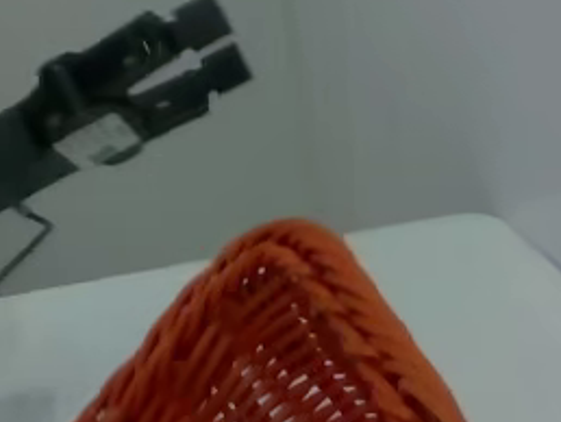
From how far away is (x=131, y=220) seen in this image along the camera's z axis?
3.963 feet

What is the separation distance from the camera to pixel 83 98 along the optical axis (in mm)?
573

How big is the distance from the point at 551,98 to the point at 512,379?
0.168 meters

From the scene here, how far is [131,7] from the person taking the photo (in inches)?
45.07

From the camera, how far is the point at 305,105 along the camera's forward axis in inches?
47.03

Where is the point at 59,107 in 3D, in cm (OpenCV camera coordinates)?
(-9.7, -4.5, 57.6)

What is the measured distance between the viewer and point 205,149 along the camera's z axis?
119.8 centimetres

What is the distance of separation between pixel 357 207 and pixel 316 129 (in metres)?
0.082

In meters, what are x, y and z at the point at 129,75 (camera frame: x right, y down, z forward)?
(-0.065, -0.059, 0.567)

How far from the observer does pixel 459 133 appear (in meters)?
0.905

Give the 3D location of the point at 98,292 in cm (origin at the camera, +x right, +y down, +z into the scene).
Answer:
(-11.7, 5.3, 84.6)

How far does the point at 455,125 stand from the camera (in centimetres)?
91.1

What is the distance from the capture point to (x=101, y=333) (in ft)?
2.585

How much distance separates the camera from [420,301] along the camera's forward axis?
30.60 inches

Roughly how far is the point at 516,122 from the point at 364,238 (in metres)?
0.137
